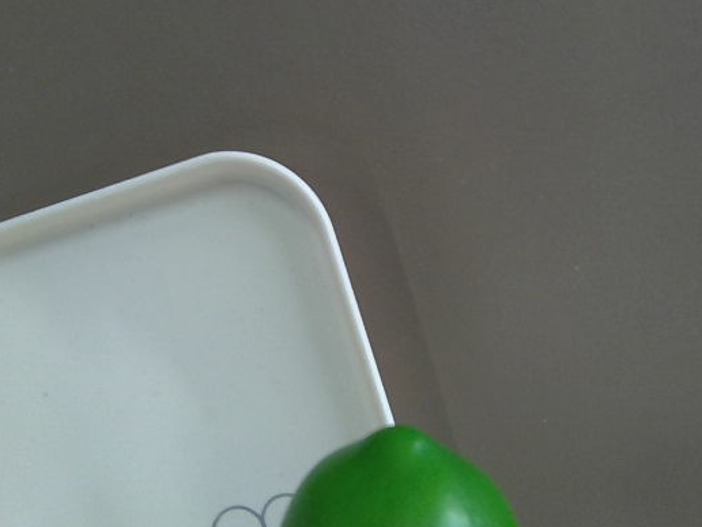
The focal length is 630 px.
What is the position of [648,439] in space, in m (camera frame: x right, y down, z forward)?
(0.099, 0.059, 0.214)

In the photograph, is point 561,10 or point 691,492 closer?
point 561,10

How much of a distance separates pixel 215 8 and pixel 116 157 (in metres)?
0.061

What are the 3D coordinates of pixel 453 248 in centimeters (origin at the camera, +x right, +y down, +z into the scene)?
(3.4, -0.5, 20.9)

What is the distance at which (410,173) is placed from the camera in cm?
20.7

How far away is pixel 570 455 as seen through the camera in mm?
217

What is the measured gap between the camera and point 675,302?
0.206 m

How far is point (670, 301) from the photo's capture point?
206mm

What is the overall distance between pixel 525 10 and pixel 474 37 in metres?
0.017

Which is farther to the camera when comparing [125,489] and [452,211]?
[125,489]

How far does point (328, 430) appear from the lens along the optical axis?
0.220m

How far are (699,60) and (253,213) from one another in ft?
0.481

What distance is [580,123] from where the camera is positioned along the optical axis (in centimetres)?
19.9

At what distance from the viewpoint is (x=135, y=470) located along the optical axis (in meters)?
0.228

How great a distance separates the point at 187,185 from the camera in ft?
0.688

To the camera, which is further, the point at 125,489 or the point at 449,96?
the point at 125,489

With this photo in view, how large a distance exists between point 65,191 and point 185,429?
0.310ft

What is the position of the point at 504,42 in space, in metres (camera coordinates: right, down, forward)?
(0.048, -0.069, 0.197)

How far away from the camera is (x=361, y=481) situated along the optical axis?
13.2 centimetres

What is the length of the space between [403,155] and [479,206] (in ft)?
0.098

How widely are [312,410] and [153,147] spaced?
4.17 inches
